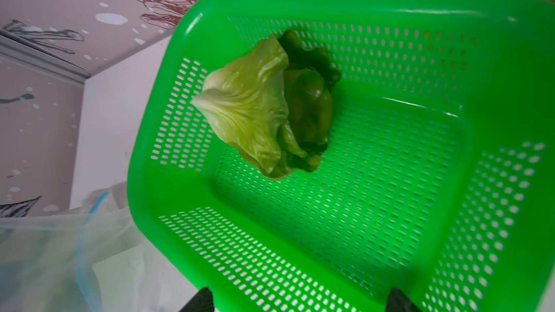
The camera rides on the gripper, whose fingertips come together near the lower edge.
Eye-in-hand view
| fingertip approach offset of the green basket at [436, 205] | 12 cm |
| the green basket at [436, 205] lateral side vs the fingertips | right |
